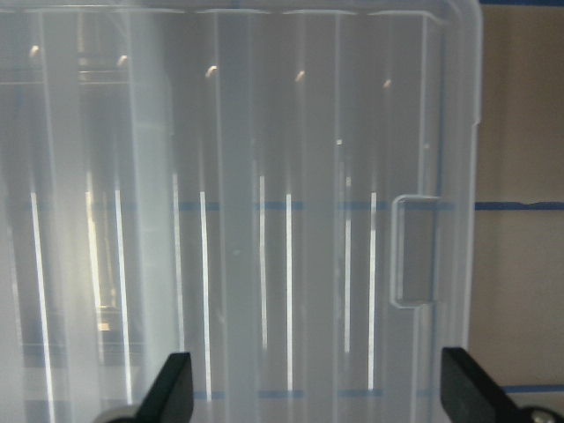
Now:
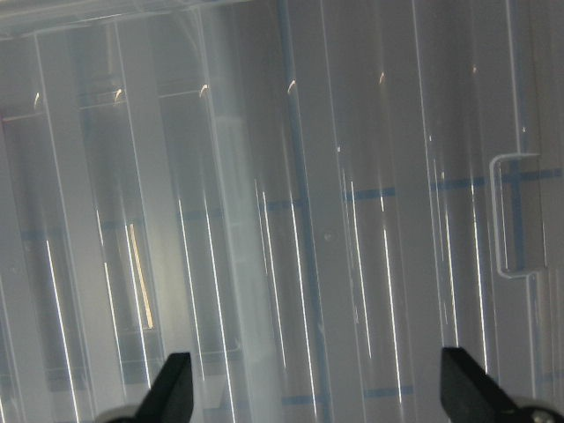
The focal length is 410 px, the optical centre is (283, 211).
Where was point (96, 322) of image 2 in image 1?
out of view
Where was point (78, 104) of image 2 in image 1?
[12, 79]
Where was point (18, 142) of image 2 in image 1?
out of view
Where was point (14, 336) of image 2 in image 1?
out of view
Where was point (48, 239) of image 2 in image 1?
out of view
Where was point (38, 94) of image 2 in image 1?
out of view
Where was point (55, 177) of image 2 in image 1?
out of view
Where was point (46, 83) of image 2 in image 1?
out of view
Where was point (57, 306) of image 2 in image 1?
out of view
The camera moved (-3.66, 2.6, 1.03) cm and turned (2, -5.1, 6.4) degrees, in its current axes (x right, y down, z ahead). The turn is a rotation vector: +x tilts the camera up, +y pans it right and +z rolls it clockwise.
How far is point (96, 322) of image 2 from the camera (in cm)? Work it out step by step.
Same point in image 1: out of view, so can't triangulate
Estimated depth ~ 49.8 cm
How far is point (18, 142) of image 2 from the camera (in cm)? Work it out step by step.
Same point in image 1: out of view, so can't triangulate
Estimated depth ~ 48.3 cm
